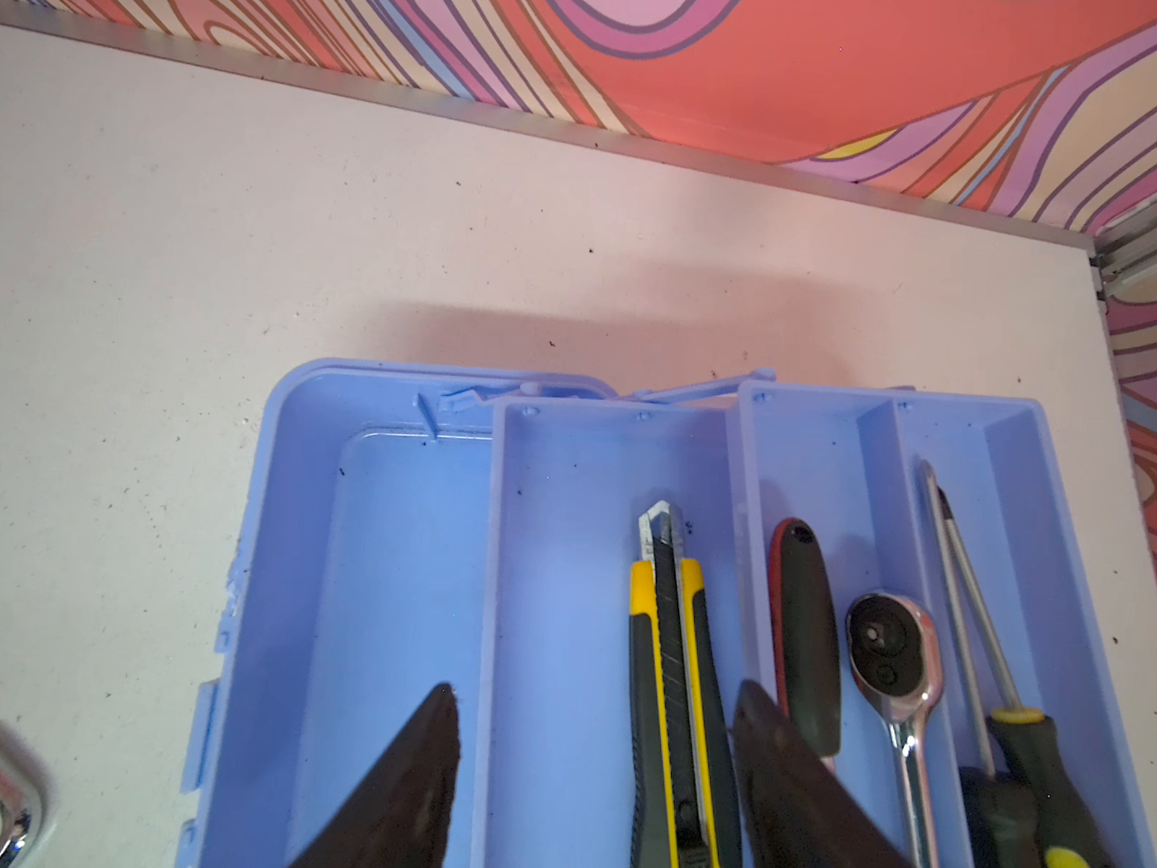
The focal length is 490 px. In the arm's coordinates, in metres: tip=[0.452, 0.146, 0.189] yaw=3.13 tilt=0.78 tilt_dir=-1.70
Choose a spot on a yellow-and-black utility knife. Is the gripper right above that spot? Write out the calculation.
Yellow-and-black utility knife: pixel (685, 779)
Where the gripper would land: (554, 654)
Error right in the picture ≈ 0.046 m
Error up in the picture ≈ -0.037 m
Picture right, in the arm's axes = (cos(yaw), sin(yaw)) = (cos(3.13), sin(3.13)) = (-1.000, 0.012)
Picture up, in the arm's axes = (-sin(yaw), cos(yaw)) = (-0.012, -1.000)
Move = error right × picture right + error up × picture up = 0.046 × (-1.000, 0.012) + (-0.037) × (-0.012, -1.000) = (-0.046, 0.038) m
New position = tip + move = (0.452, 0.146) + (-0.046, 0.038) = (0.406, 0.184) m
Distance to move = √((-0.046)² + 0.038²) = 0.060 m
Lined up (within 0.02 m)? 0.060 ≥ 0.02, so no
